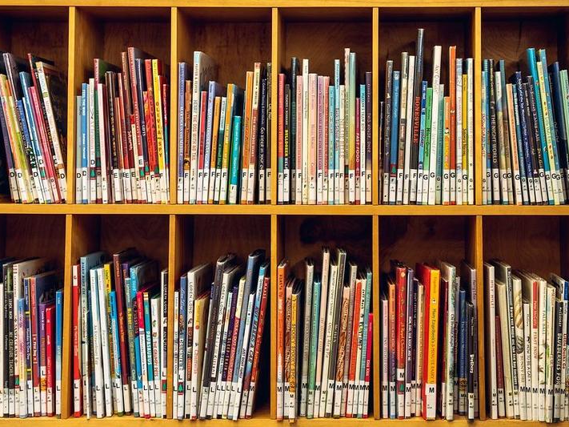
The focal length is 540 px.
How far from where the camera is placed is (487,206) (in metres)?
1.43

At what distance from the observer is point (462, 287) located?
5.05ft

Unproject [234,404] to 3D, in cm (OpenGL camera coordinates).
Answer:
(-13, -51, -143)

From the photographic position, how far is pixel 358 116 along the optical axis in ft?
4.80

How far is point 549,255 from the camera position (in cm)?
169

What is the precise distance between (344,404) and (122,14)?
4.25 ft

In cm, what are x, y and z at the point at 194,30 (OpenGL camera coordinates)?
(-29, 58, -172)

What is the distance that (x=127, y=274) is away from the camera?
1.47 meters

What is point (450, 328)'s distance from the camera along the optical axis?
142 centimetres

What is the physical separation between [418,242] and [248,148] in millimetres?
639

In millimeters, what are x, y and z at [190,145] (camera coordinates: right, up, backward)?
(-255, 185, -1468)

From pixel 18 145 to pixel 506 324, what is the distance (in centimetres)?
140

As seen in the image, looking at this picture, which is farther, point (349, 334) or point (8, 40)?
point (8, 40)

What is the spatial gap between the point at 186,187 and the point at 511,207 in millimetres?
869

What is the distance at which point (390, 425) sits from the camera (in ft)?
4.68

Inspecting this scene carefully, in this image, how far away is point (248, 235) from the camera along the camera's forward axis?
1.74m

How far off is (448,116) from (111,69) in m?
0.97

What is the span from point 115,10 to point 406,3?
82 centimetres

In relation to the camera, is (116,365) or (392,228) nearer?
(116,365)

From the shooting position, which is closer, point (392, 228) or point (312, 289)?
point (312, 289)

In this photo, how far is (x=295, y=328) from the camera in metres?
1.43
